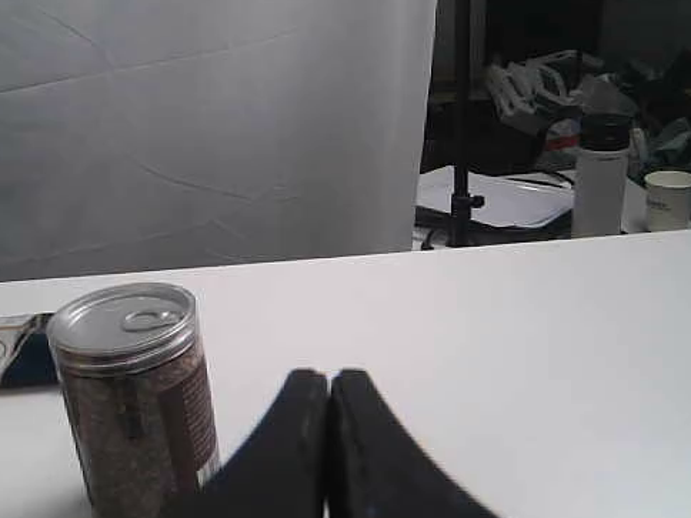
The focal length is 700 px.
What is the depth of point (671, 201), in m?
1.041
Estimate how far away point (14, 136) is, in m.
1.008
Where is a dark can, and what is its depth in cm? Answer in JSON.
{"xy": [136, 397], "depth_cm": 34.8}
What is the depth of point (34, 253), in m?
1.084
